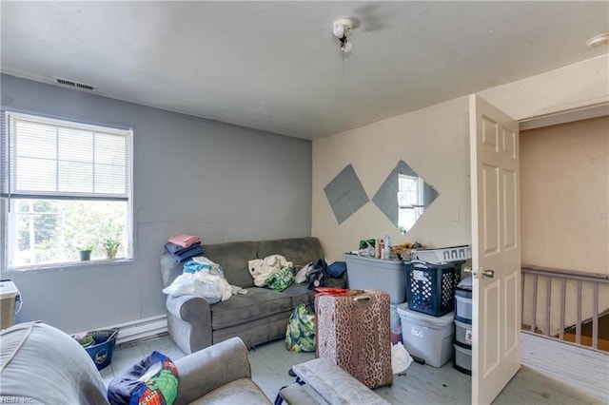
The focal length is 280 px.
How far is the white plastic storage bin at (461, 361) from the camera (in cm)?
232.0
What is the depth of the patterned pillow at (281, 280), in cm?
328.3
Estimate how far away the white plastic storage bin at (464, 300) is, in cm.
235.0
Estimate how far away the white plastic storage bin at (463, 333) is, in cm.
232.1
